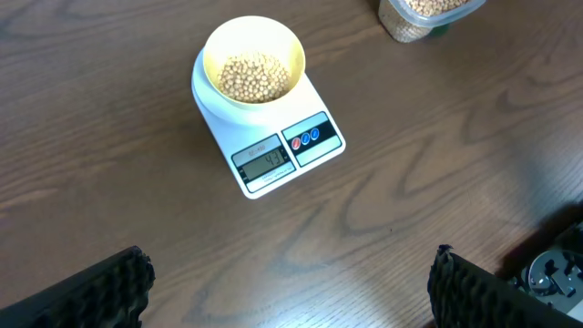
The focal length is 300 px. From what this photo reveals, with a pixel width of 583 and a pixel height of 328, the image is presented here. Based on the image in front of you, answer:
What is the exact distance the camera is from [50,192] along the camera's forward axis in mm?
357

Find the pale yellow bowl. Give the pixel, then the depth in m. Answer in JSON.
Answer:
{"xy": [214, 50], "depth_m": 0.358}

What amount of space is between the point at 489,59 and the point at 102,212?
0.61 meters

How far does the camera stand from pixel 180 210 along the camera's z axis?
0.37 metres

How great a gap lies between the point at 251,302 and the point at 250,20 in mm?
338

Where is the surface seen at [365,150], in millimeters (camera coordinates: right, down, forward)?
(101, -19, 417)

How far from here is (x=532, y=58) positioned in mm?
494

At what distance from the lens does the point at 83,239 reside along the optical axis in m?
0.35

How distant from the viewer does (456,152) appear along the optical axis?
432 millimetres

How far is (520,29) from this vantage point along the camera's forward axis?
508 mm

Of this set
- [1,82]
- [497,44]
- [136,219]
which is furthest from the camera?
[497,44]

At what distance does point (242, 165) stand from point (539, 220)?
1.391 ft

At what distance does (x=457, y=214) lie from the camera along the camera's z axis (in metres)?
0.41

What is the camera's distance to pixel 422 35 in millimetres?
453

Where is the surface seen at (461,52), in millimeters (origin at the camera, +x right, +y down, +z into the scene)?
(274, -183, 482)

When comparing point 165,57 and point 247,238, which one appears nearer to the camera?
point 247,238

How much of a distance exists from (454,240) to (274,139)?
27.6cm

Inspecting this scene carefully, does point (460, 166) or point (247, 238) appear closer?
point (247, 238)
